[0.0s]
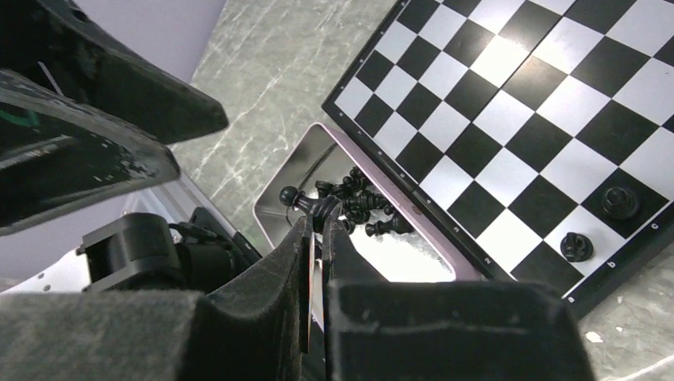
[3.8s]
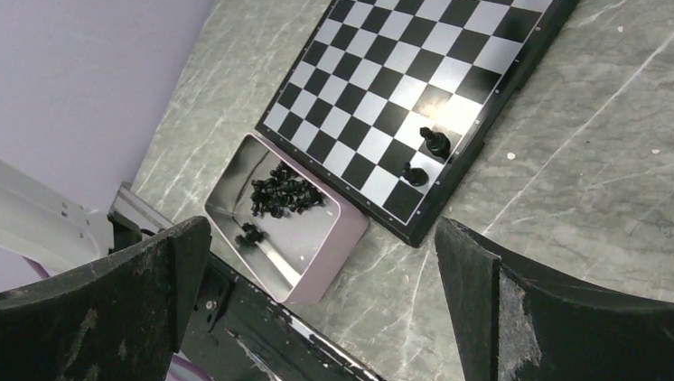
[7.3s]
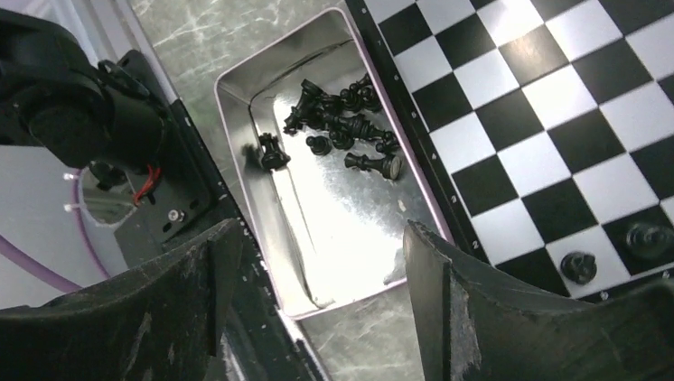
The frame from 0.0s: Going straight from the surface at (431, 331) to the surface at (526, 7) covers 326 millimetres.
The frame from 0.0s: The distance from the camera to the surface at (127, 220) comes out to 367 millimetres.
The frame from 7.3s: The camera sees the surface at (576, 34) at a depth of 240 millimetres.
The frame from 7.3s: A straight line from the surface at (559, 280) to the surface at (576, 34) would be 151 millimetres long.
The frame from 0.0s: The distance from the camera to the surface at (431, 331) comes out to 32 millimetres.
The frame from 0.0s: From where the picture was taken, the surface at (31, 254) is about 591 millimetres away.
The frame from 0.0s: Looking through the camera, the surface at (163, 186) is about 591 millimetres away.
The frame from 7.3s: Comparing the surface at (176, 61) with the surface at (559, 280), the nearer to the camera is the surface at (559, 280).
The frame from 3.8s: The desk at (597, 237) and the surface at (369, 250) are 192 millimetres apart.
